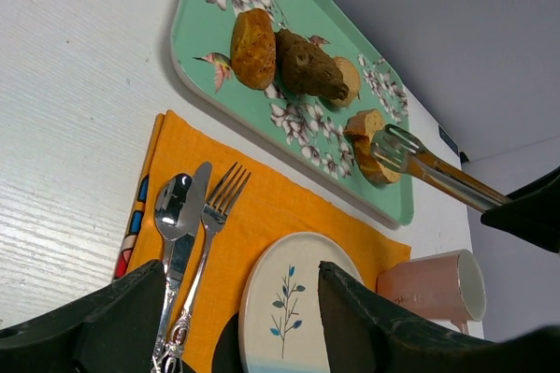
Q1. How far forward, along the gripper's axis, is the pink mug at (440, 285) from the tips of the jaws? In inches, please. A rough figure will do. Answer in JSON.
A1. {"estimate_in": 5}

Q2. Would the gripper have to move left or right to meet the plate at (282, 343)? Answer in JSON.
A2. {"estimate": "right"}

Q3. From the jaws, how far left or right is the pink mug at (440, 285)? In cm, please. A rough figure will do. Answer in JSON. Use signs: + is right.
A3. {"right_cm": 22}

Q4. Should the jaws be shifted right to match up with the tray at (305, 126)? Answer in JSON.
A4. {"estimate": true}

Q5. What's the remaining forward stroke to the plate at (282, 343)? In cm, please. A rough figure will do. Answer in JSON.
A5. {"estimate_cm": 5}

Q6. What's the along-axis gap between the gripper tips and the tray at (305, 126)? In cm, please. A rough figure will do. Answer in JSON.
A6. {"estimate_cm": 31}

